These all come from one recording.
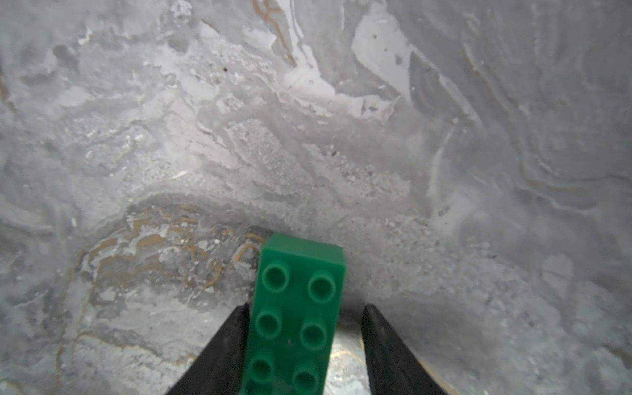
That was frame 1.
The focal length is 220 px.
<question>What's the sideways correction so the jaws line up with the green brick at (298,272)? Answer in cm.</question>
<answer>Left by 0.4 cm.</answer>
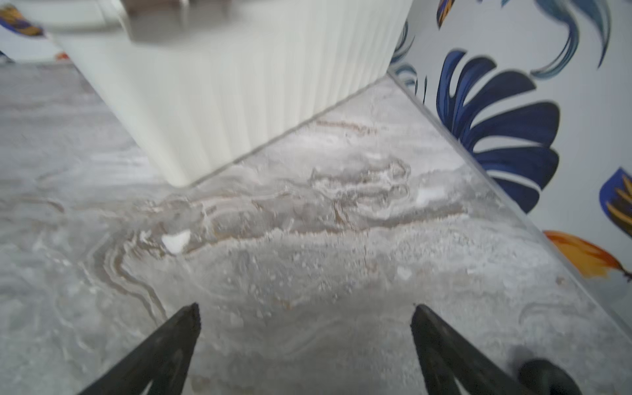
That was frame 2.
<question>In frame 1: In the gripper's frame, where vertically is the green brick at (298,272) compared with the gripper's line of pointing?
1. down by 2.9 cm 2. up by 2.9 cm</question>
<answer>2</answer>
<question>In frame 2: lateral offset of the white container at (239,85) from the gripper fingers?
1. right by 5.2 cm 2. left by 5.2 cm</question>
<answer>2</answer>
